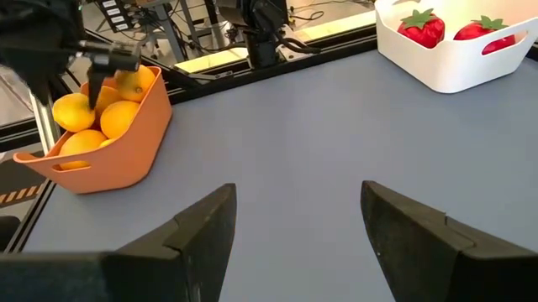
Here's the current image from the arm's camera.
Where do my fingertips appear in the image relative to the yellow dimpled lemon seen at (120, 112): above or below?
Below.
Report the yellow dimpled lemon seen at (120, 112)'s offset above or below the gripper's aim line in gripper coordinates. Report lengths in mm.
Down: 28 millimetres.
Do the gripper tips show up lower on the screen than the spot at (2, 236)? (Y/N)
N.
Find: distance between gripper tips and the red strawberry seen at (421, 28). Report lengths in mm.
397 millimetres.
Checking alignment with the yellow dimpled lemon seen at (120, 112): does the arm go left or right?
Left.
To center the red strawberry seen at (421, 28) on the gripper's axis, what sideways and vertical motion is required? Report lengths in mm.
Right: 207 millimetres / up: 83 millimetres.
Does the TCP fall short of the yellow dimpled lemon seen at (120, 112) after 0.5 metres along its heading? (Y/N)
N.
